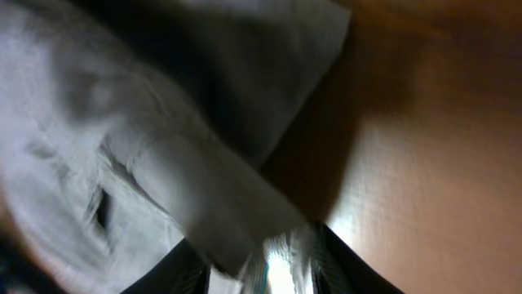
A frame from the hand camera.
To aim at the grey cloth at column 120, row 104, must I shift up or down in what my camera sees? Up
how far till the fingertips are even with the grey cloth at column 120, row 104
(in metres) Approximately 0.083 m
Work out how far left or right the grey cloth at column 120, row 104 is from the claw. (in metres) 0.084 m to the left
